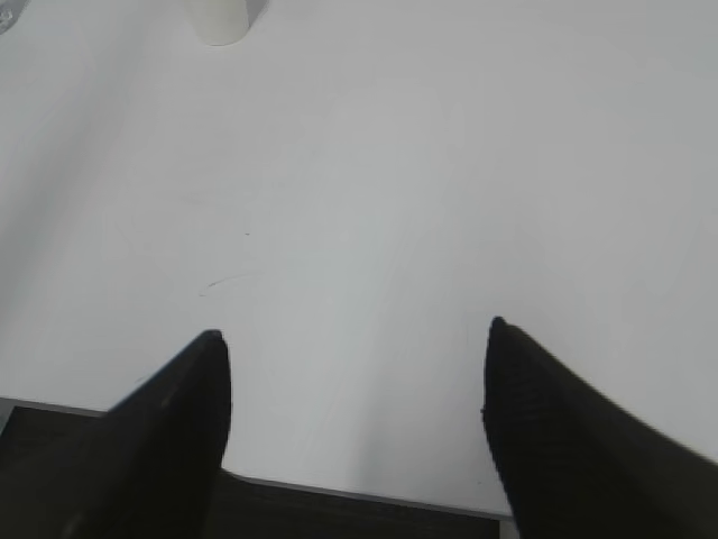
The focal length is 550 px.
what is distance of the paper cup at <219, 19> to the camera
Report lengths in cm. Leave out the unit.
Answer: 51.3
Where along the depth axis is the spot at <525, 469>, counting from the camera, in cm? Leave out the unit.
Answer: 10.0
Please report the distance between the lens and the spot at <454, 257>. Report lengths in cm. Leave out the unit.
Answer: 38.8
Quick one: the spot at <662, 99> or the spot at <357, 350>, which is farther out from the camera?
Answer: spot at <662, 99>
